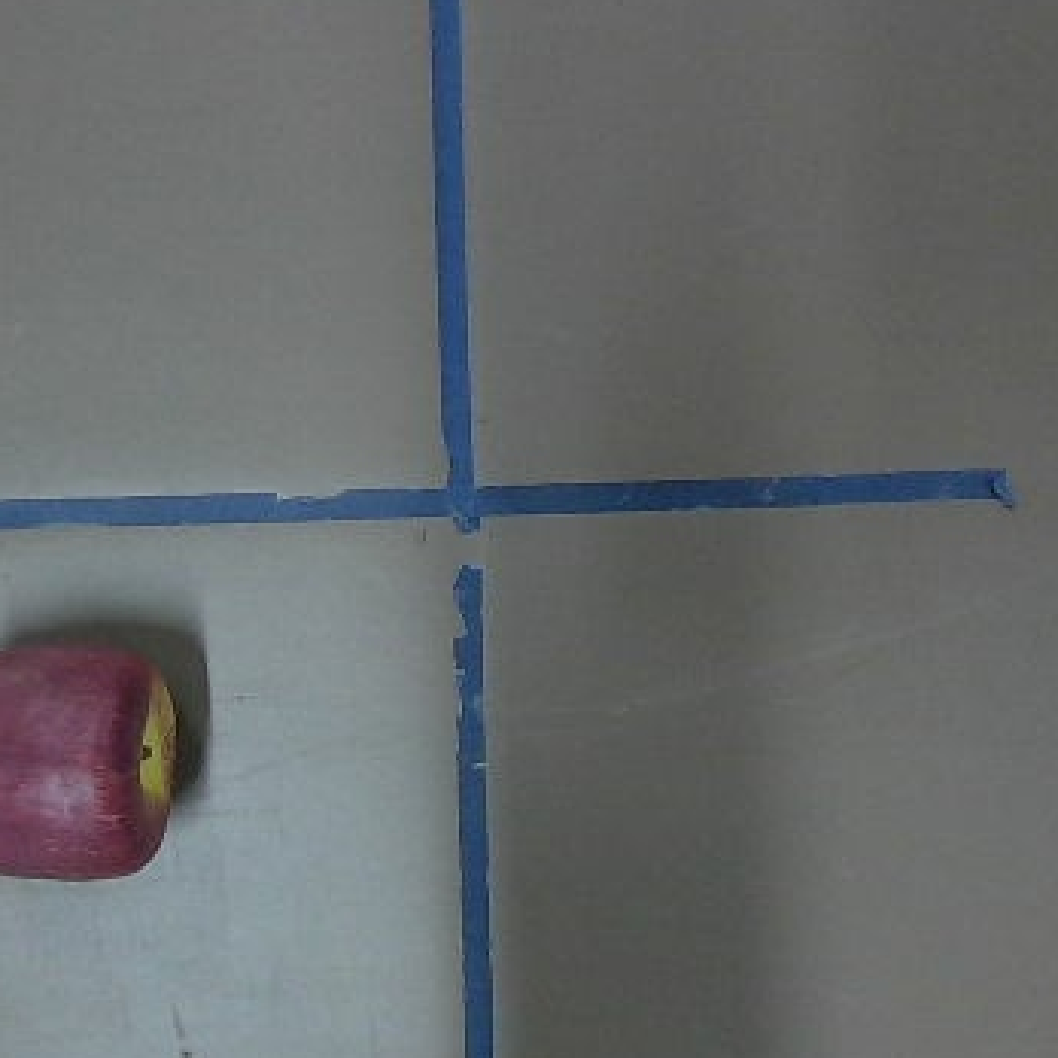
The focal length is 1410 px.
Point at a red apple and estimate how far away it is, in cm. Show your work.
Location: (53, 764)
Opposite edges: (50, 646), (50, 880)
Apparent size = 880 − 646 = 234 px
Real size ≈ 7.4 cm
Distance from the camera = focal length × real size / apparent size = 1410 × 7.4 / 234 = 44.6 cm
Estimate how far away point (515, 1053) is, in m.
0.498
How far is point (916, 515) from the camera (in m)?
0.479
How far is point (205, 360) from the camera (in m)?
0.467
